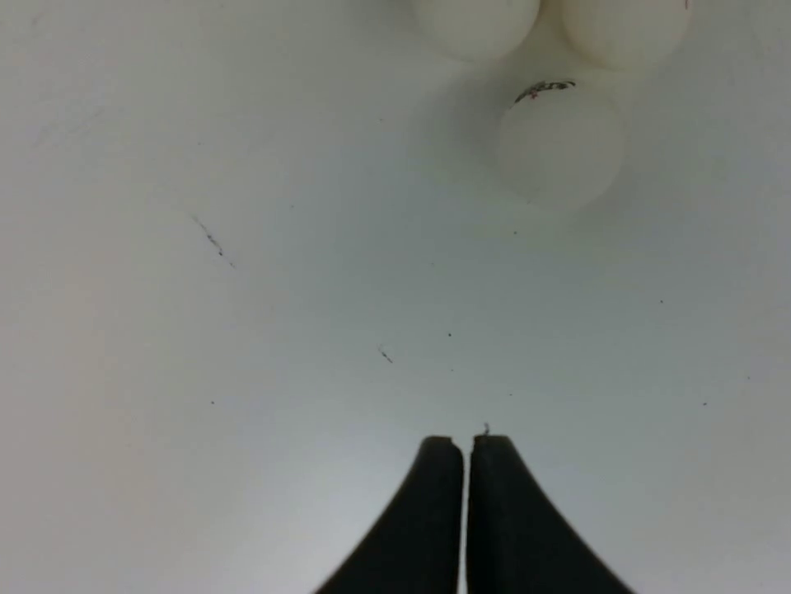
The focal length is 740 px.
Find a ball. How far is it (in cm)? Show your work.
Pixel: (478, 30)
Edges: (422, 30), (530, 30)
Size in pixels = 530 - 422 = 108 px
Real size: about 3.3 cm
Distance = focal length * real size / size in pixels = 740 * 3.3 / 108 = 22.6 cm
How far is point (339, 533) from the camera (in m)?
0.253
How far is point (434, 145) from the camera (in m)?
0.254
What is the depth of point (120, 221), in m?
0.253
